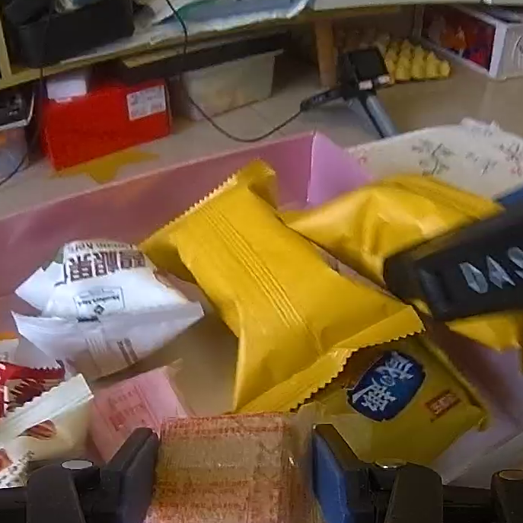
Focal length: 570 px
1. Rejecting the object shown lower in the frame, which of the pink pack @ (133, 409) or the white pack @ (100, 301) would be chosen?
The white pack
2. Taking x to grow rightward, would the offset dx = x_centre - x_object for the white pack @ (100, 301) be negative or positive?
Positive
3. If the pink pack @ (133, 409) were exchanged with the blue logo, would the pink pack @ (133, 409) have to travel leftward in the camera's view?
No
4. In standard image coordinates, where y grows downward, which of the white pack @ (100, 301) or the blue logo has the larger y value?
The blue logo
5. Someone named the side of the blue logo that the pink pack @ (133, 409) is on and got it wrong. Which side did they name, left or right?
Right
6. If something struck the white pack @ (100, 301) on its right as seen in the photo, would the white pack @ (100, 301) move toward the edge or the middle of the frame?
The edge
